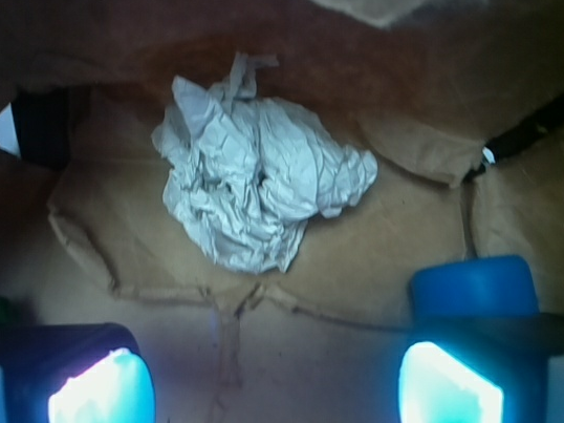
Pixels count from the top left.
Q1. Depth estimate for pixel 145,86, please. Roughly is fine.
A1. It's about 11 cm away.

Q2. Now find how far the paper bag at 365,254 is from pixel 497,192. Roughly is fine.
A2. Around 5 cm.

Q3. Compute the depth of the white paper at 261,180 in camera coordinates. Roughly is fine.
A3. It's 10 cm away.

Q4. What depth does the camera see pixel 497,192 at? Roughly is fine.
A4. That's 12 cm.

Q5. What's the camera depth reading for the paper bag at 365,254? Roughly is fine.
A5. Maybe 13 cm.

